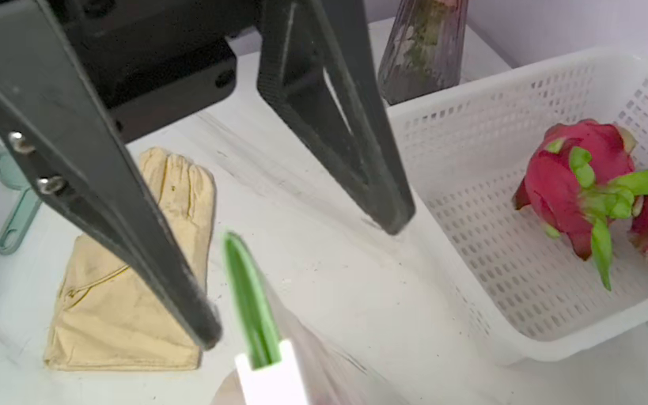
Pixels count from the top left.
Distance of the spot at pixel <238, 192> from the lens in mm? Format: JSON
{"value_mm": 589}
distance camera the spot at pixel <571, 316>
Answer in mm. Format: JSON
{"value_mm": 510}
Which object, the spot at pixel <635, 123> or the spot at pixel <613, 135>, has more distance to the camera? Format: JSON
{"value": "spot at pixel <635, 123>"}
